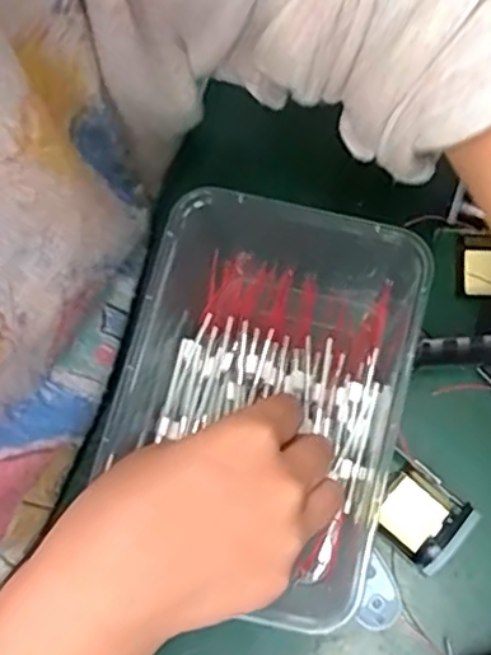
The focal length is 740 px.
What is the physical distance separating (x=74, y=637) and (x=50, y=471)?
0.303ft

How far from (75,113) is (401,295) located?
15.7 cm

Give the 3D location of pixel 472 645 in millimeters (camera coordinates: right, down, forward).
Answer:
(99, 140, 298)

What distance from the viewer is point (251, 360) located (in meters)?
0.333

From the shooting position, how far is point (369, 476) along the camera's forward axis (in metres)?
0.312

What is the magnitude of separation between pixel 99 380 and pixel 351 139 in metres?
0.148

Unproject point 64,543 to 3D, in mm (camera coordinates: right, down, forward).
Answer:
(-56, 69, 238)

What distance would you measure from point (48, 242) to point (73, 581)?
11.7cm

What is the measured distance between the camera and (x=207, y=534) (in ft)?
0.784

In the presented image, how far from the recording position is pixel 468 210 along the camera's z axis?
34.8cm

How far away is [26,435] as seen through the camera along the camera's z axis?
299mm

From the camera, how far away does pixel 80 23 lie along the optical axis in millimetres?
268

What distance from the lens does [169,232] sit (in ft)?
1.042

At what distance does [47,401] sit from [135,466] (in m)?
0.076

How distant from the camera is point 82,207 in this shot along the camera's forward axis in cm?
28.2

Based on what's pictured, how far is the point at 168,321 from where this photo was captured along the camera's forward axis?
1.130 ft

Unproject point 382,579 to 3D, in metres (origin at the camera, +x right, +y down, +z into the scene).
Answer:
(0.060, 0.111, 0.309)
